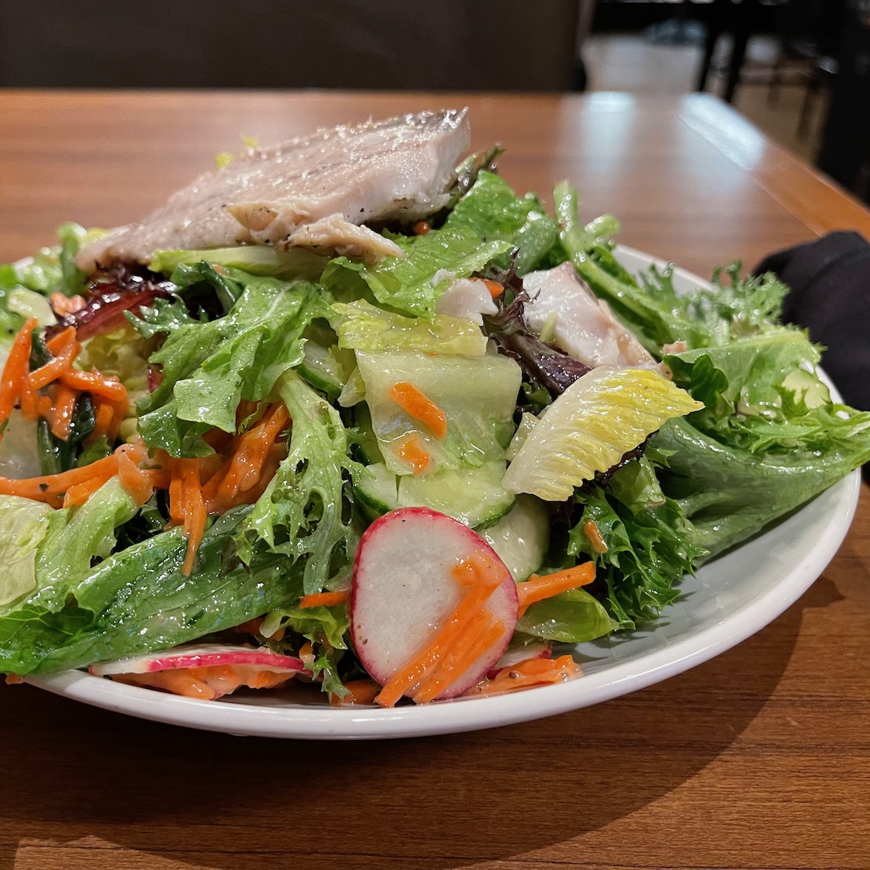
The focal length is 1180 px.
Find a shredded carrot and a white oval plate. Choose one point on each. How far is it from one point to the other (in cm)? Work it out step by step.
Shredded carrot: pixel (6, 484), depth ≈ 31.4 cm
White oval plate: pixel (604, 663), depth ≈ 29.2 cm
Gap across the image ≈ 15.9 cm
Depth gap = 31.4 − 29.2 = 2.2 cm
Total distance = √(gap across the image² + depth gap²) = √(15.9² + 2.2²) = 16.1 cm
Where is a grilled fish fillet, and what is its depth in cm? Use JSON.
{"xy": [307, 192], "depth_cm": 35.3}
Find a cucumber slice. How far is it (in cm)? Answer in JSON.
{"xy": [456, 397], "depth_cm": 31.1}
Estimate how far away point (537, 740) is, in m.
0.290
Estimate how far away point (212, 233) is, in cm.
36.4
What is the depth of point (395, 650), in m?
0.276
